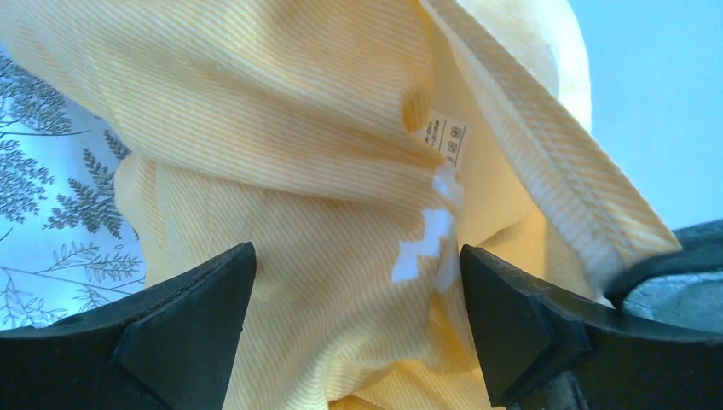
(1) Estimate how far from the lens the spot at pixel [367, 58] is. [cm] A rough figure will do. Leave out the unit.
Solution: 13
(2) What's the camera depth reading for the spot at pixel [592, 303], in cm? A rough figure will do. Leave out the unit.
Solution: 9
(3) Which is closest to the camera between the spot at pixel [219, 232] and the spot at pixel [160, 335]?
Solution: spot at pixel [160, 335]
(4) Tell me the distance from the viewpoint to the spot at pixel [87, 281]. [cm] A rough figure will do. Leave out the unit.
Solution: 23
(5) From the camera, how far is the spot at pixel [698, 21], in cm? A rough figure will do. Leave out the unit.
Solution: 62
(6) depth of the spot at pixel [73, 113]
[cm] A rough figure will do. Leave out the unit.
Solution: 23
